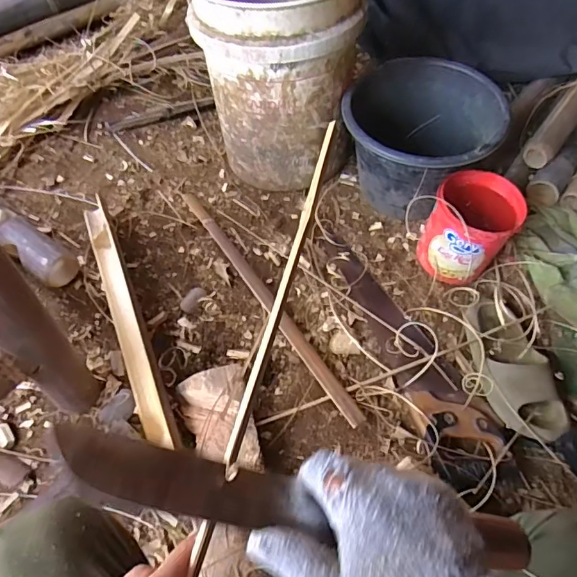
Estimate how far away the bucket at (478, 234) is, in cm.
84.3
